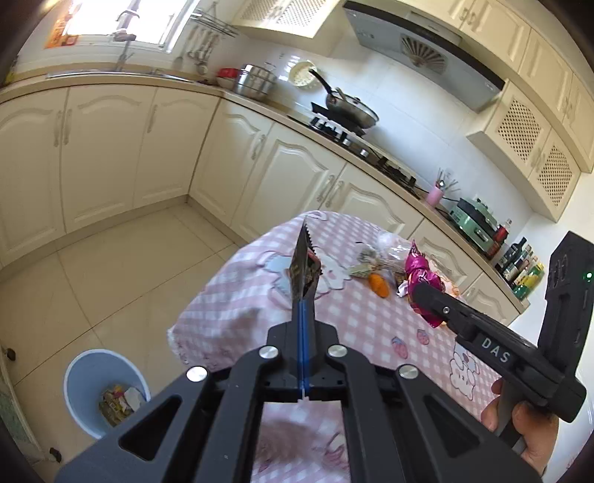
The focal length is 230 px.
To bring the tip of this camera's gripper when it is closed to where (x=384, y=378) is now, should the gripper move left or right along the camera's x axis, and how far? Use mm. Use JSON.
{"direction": "right", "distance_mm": 32}

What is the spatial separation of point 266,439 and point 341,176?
957 mm

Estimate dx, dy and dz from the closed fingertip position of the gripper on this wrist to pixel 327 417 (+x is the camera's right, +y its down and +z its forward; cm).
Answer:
(2.1, 9.0, 0.3)

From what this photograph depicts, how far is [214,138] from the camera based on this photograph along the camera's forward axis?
1.145 meters

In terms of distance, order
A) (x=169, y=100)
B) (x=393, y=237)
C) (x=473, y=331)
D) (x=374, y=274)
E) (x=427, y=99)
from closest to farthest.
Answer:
(x=473, y=331), (x=374, y=274), (x=393, y=237), (x=169, y=100), (x=427, y=99)

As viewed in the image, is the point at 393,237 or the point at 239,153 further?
the point at 239,153

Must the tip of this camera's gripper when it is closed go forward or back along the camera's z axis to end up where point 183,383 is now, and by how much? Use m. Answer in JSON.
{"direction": "back", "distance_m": 0.072}

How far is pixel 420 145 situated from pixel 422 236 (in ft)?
2.363

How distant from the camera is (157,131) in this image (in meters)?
0.840

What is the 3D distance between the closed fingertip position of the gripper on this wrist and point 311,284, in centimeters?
1.5

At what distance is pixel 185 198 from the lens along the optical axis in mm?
1379

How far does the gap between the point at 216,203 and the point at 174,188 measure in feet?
0.964

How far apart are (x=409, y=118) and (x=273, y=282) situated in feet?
4.848

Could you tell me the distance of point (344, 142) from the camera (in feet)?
3.229

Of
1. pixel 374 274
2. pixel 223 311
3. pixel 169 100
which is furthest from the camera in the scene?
pixel 169 100

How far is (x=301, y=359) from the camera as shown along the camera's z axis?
0.081 metres

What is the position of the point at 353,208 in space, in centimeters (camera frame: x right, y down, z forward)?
(23.9, -17.6, 98.0)

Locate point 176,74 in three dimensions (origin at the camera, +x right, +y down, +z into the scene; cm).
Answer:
(-84.7, -119.2, 105.8)

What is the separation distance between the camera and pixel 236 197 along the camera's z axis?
48.25 inches

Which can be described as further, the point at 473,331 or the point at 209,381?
the point at 473,331

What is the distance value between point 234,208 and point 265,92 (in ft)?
2.891

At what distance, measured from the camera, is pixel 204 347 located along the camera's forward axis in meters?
0.306

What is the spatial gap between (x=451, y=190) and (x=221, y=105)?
1497 mm

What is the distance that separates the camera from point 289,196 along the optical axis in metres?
1.091

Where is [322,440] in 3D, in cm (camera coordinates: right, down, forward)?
(1.7, 13.9, 12.1)

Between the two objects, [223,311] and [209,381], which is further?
[223,311]

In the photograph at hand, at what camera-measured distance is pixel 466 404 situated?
18.9 centimetres
